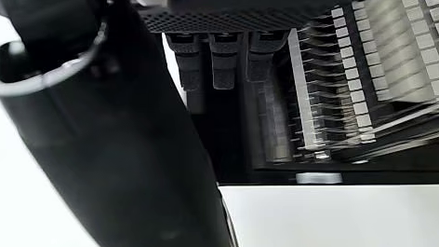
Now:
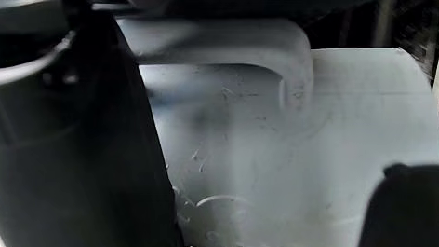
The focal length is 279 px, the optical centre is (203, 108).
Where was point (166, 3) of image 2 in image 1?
on the gripper
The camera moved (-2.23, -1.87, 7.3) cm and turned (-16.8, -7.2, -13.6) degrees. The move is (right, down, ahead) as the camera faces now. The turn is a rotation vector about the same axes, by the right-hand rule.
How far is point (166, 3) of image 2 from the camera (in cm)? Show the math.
Same point in image 1: it moves with the camera, so can't triangulate
Depth by eye ≈ 6.2 cm
